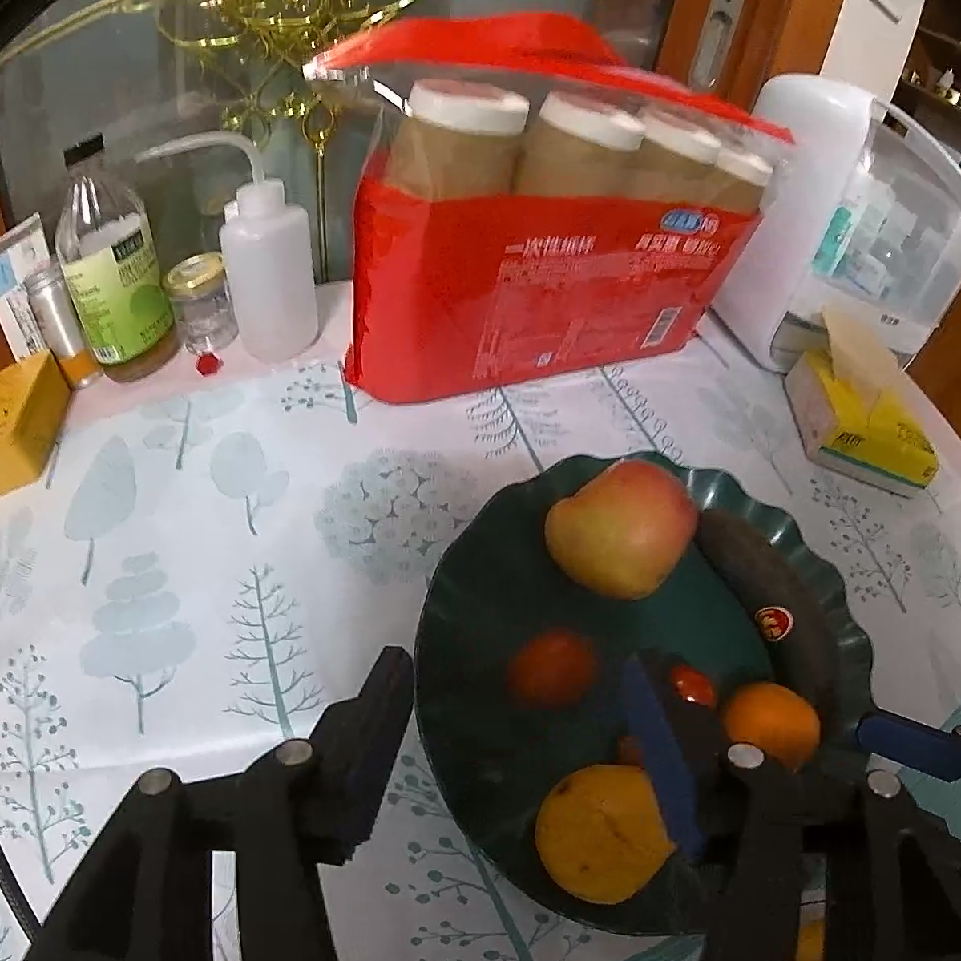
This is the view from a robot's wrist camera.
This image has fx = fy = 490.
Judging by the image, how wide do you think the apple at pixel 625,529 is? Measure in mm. 64 mm
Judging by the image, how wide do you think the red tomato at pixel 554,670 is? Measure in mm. 38 mm
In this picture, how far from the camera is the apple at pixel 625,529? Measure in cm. 20.0 cm
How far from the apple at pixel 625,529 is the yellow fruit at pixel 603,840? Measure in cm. 12.1 cm
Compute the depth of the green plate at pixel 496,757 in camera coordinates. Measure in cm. 18.5 cm
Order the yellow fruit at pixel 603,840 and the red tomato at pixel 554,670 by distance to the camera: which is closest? the yellow fruit
